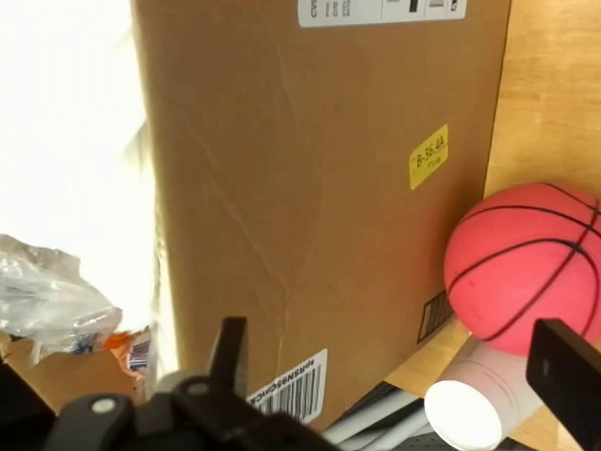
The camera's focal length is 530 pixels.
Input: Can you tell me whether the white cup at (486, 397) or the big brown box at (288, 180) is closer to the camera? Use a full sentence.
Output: Of the white cup at (486, 397) and the big brown box at (288, 180), the shallower in depth is the big brown box.
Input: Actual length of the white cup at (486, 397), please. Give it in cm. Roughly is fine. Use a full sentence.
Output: Lengthwise, the white cup at (486, 397) comes in at around 9 cm.
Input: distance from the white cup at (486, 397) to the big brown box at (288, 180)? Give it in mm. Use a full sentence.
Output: From the white cup at (486, 397) to the big brown box at (288, 180) it is 221 mm.
